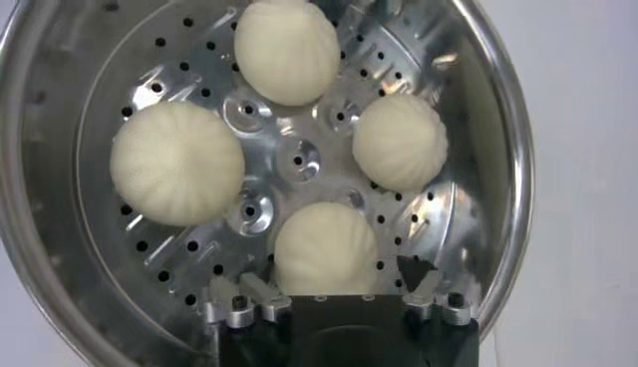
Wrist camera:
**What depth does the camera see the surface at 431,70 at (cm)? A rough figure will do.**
The camera is 27 centimetres from the surface at 431,70.

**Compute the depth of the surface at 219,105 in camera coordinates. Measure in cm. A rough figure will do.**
It's roughly 24 centimetres from the lens.

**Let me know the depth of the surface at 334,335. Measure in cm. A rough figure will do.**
I'd estimate 14 centimetres.

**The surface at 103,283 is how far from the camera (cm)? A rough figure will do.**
Roughly 18 centimetres from the viewpoint.

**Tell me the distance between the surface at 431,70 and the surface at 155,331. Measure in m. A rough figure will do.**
About 0.27 metres.

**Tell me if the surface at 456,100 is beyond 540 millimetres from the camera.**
Nope

